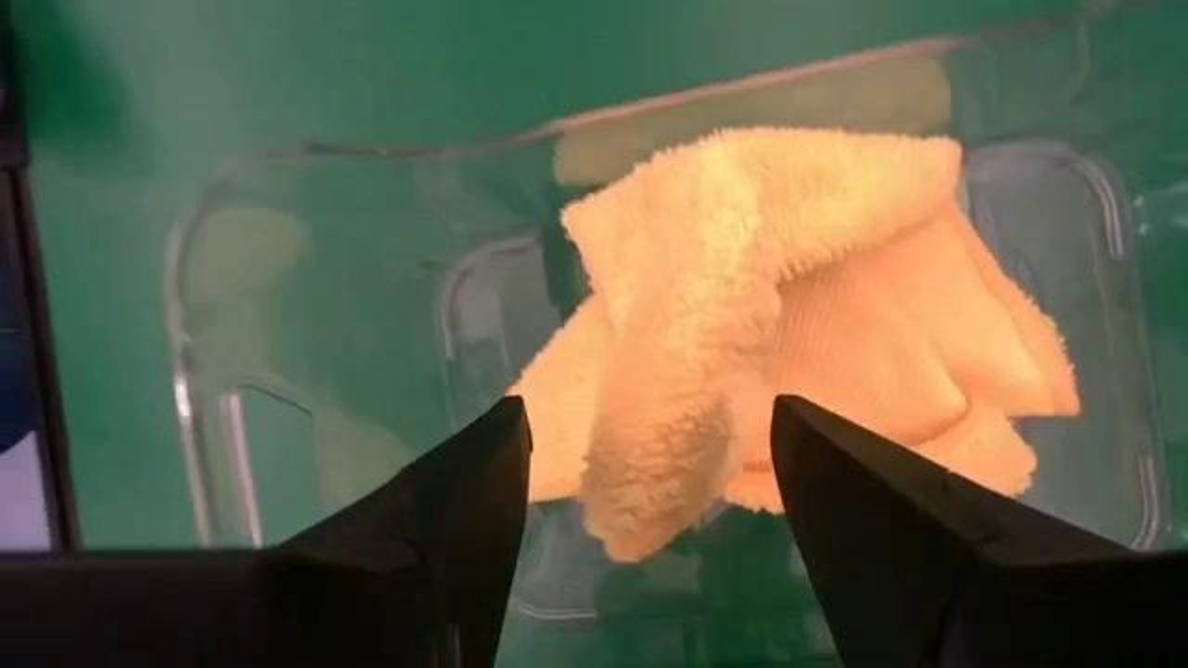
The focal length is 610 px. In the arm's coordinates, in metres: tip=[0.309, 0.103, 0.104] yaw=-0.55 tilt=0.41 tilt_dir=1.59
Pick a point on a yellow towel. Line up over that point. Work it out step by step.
Yellow towel: pixel (745, 325)
Spot straight below the gripper: (663, 424)
Offset right in the image ≈ 0.017 m
Offset up in the image ≈ 0.021 m
Image right, in the arm's axes = (cos(yaw), sin(yaw)) = (cos(-0.55), sin(-0.55)) = (0.853, -0.523)
Image up, in the arm's axes = (-sin(yaw), cos(yaw)) = (0.523, 0.853)
Move = offset right × image right + offset up × image up = 0.017 × (0.853, -0.523) + 0.021 × (0.523, 0.853) = (0.025, 0.009) m
New position = tip + move = (0.309, 0.103) + (0.025, 0.009) = (0.334, 0.112) m
Distance to move = √(0.025² + 0.009²) = 0.027 m
Lined up to begin with (within 0.02 m)? 0.027 ≥ 0.02, so no
